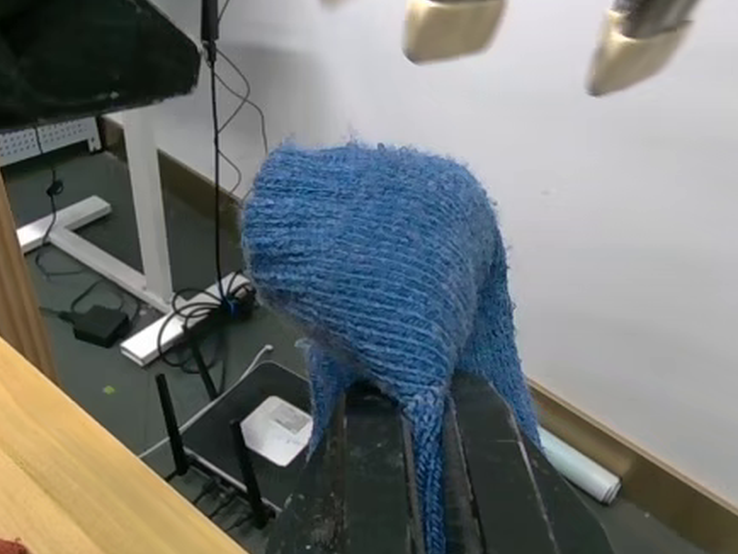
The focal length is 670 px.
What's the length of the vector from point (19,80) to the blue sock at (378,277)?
58 mm.
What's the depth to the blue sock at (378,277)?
85 mm.
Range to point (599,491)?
1001 mm.
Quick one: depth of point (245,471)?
913 mm.
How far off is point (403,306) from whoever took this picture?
84 mm.
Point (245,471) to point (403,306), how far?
889 mm.
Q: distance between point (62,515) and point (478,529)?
227 mm.
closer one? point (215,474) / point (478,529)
Point (478,529).
